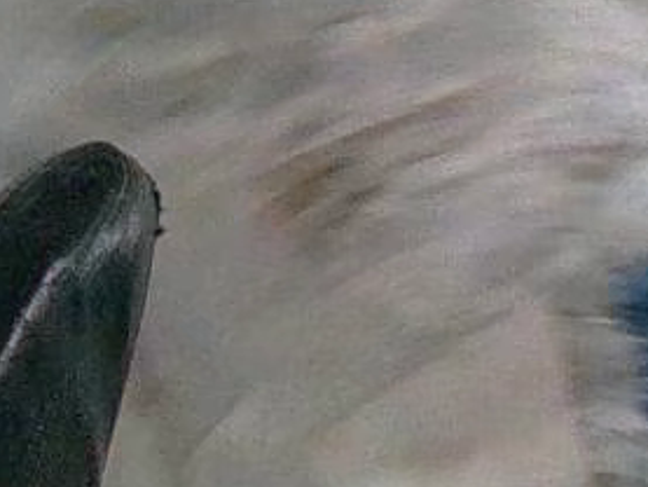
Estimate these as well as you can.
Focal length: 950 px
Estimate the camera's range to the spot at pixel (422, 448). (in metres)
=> approximately 1.00m
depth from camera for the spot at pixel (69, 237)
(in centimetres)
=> approximately 8cm
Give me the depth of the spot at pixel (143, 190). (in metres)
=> approximately 0.10m
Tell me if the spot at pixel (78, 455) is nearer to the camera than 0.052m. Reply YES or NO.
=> NO
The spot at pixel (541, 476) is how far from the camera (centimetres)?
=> approximately 102cm
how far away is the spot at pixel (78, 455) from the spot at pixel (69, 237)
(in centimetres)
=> approximately 2cm
